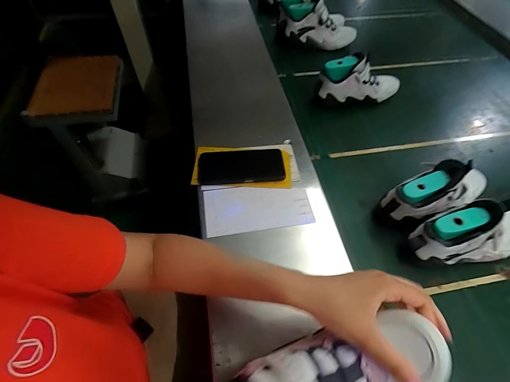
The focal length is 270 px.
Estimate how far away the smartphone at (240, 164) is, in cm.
54.4
